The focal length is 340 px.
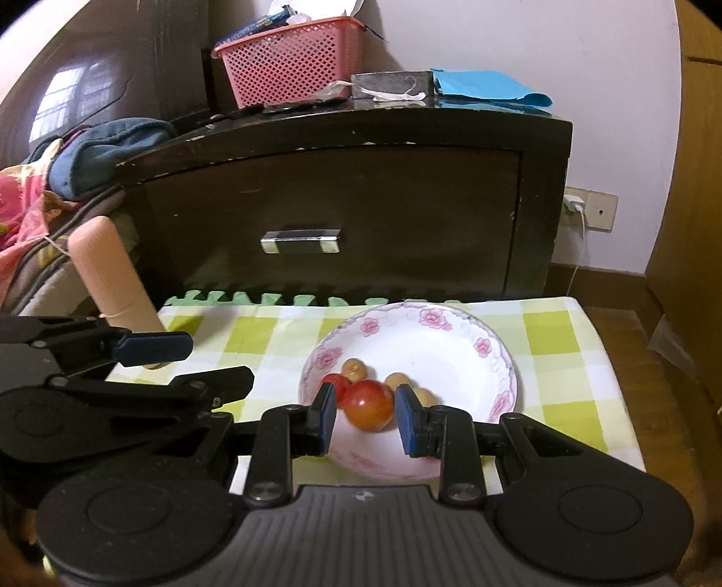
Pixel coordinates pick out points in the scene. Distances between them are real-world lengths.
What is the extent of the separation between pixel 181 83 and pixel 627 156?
0.96m

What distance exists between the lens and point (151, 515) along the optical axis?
0.139 feet

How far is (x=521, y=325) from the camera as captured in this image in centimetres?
33.4

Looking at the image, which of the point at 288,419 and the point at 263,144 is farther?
the point at 263,144

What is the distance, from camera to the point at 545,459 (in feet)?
0.21

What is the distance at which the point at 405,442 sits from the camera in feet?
0.34

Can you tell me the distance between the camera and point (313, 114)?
0.902 feet

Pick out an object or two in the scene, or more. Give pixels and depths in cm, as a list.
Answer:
- green-checked cloth (551, 334): 31.6 cm
- flowered bowl (506, 366): 26.9 cm
- large red-orange tomato (371, 404): 25.1 cm
- pink basket (291, 59): 42.7 cm
- dark drawer cabinet (361, 208): 33.6 cm

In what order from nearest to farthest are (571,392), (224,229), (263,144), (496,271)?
1. (571,392)
2. (263,144)
3. (496,271)
4. (224,229)

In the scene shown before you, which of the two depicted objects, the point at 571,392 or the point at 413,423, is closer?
the point at 413,423

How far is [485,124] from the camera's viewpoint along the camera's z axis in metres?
0.25

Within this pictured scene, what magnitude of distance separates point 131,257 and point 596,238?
3.181 feet

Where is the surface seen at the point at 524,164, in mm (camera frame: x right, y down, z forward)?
(150, -139, 265)

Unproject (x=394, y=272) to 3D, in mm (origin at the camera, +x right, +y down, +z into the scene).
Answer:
(34, -47, 379)

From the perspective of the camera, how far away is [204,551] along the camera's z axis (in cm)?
3.8

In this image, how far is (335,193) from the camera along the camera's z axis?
331mm

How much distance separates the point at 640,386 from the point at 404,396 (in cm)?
75.9

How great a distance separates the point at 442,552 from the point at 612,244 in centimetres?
89.1
